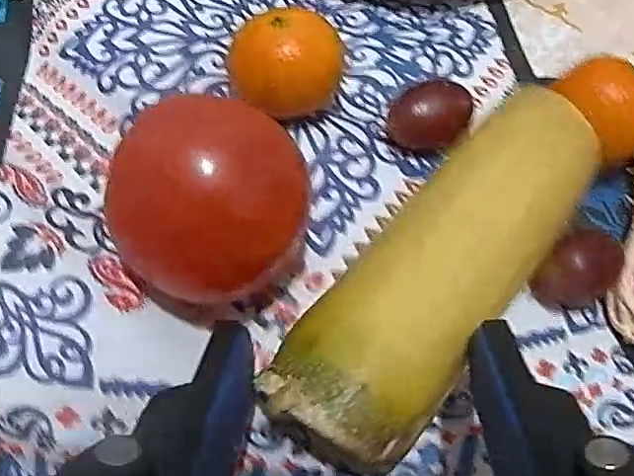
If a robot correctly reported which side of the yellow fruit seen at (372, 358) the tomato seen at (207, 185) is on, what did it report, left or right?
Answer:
left
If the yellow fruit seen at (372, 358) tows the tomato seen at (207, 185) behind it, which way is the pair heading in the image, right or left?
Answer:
right
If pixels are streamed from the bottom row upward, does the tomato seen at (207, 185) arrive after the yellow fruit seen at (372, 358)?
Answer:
yes
